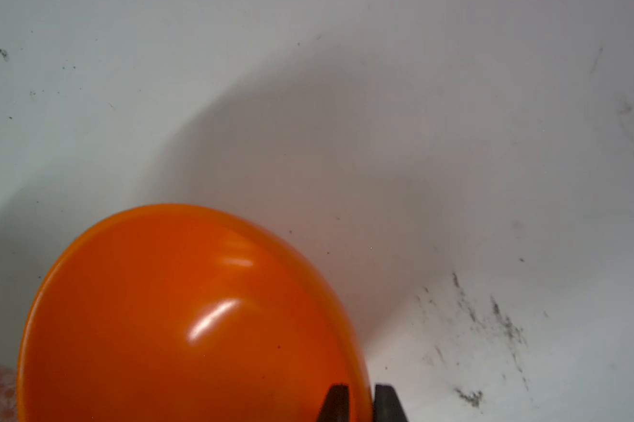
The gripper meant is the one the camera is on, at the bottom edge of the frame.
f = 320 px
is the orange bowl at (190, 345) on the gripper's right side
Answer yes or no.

no

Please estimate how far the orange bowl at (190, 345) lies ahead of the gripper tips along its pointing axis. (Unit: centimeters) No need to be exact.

The forward offset of the orange bowl at (190, 345) from the gripper's fingertips along the gripper's pointing direction is 3 centimeters.

